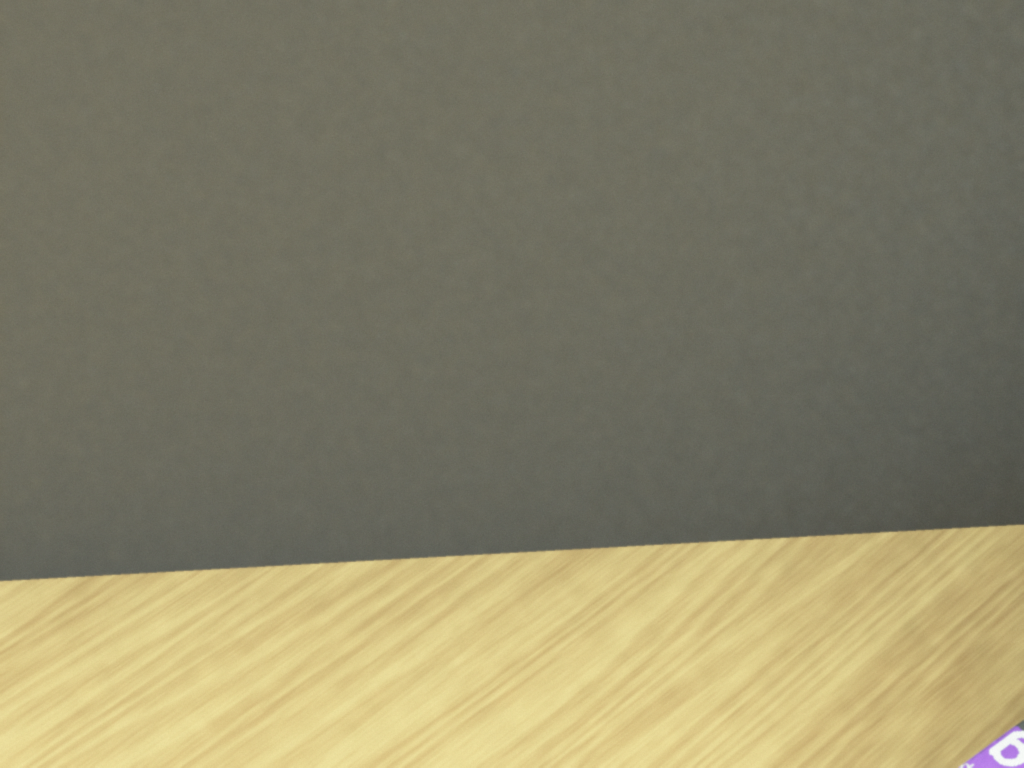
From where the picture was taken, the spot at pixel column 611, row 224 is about fifty-six centimetres away.
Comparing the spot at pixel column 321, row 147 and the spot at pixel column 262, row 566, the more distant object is the spot at pixel column 262, row 566.
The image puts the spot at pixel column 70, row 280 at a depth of fifty-five centimetres.
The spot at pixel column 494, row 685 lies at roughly sixty-one centimetres from the camera.
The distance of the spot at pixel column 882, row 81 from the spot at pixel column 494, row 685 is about eighteen centimetres.
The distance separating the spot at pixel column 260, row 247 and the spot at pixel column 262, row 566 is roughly twelve centimetres.
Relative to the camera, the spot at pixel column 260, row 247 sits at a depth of fifty-five centimetres.
